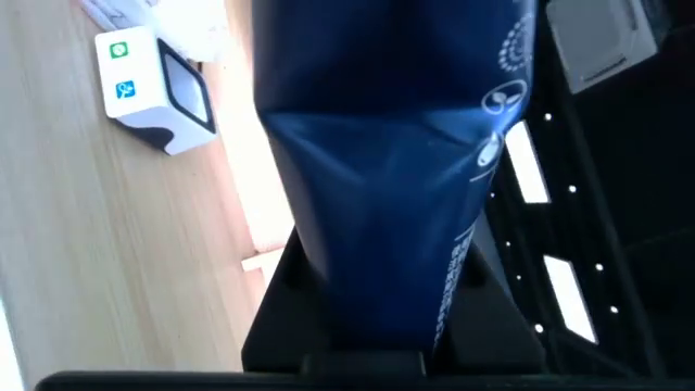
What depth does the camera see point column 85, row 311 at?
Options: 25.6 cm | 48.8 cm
25.6 cm
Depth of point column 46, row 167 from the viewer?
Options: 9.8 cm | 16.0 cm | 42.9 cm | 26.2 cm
26.2 cm
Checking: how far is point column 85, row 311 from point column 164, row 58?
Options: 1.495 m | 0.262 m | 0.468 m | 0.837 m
0.262 m
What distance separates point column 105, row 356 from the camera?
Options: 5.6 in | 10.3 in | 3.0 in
10.3 in
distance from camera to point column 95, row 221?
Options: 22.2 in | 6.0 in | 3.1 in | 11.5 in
11.5 in
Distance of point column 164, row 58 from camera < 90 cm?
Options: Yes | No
Yes
